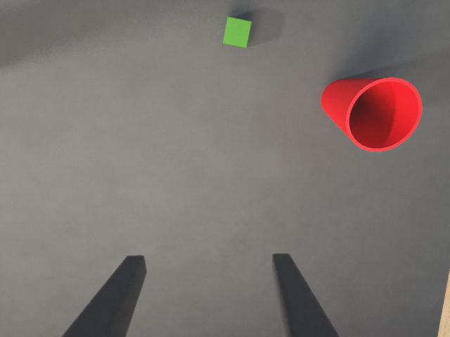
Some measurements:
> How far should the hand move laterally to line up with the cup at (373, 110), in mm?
right: 166
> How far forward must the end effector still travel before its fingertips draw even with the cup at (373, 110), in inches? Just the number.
9
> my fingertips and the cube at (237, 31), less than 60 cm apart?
Yes
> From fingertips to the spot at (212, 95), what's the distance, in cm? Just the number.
27
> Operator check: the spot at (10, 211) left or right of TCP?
left
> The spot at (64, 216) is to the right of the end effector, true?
No
